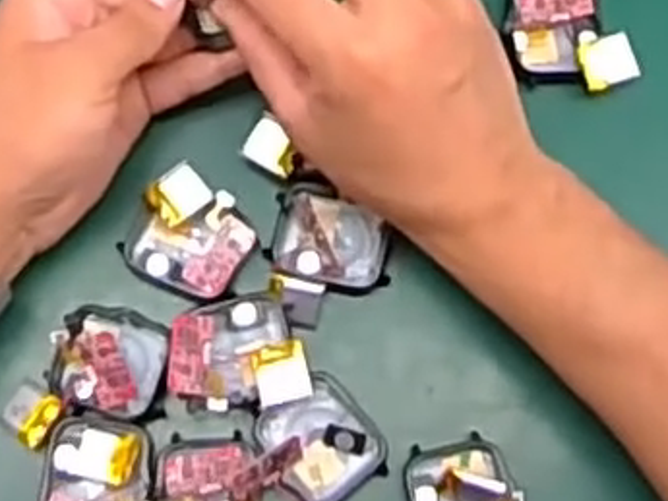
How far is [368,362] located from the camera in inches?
18.58

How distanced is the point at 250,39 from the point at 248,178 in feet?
0.208

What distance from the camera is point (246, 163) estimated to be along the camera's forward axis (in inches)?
18.88

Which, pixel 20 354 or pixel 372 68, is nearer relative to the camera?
pixel 372 68

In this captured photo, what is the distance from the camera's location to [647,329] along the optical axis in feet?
1.366

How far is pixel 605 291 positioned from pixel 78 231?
0.196 meters

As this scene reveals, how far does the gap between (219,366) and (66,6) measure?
0.470 feet

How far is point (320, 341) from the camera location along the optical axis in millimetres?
473

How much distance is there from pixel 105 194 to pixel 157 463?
10.4 cm

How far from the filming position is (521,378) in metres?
0.471

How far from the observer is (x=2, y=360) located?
0.462 metres

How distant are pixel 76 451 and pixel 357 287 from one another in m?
0.119

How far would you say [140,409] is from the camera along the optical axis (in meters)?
0.454

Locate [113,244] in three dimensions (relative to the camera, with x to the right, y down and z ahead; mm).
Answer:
(-85, -2, 473)

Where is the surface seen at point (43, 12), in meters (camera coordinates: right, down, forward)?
(-0.102, -0.084, 0.429)

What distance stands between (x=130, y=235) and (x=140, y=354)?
0.047m

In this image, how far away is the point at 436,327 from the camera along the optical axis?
1.571ft

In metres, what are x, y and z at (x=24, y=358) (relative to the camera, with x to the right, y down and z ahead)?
(-0.116, 0.040, 0.464)

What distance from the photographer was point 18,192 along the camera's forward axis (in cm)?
42.0
